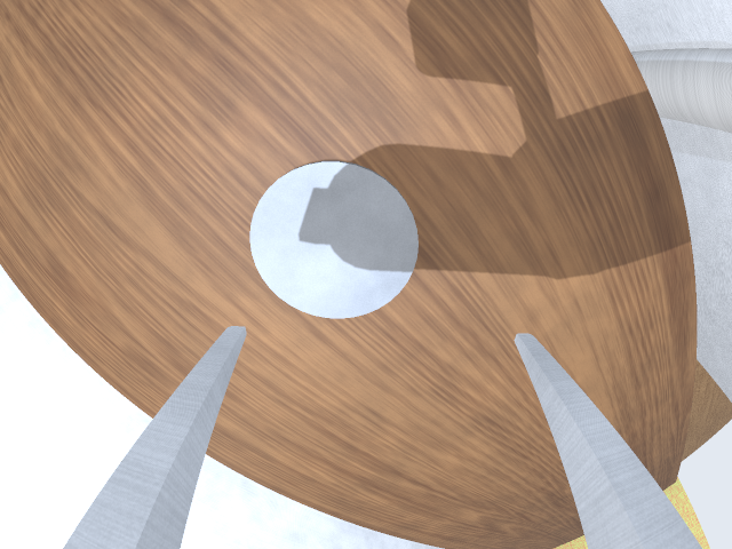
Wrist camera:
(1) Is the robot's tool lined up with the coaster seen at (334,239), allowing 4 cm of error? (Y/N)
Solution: Y
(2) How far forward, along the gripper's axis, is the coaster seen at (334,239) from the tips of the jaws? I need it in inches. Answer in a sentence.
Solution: The axial distance from the jaws to the coaster seen at (334,239) is 3.0 in.
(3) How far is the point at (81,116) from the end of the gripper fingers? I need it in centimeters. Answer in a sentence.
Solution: Right now, the point at (81,116) is 23.6 cm from the gripper tips.
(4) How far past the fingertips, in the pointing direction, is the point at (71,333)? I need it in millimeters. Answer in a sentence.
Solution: The forward offset of the point at (71,333) from the gripper's fingertips along the gripper's pointing direction is 87 mm.
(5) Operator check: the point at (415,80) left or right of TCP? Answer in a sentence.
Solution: Relative to the end effector, the point at (415,80) falls on the right.
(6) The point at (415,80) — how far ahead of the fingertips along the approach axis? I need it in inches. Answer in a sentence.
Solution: The forward distance from the fingertips along the approach axis to the point at (415,80) is 3.1 in.
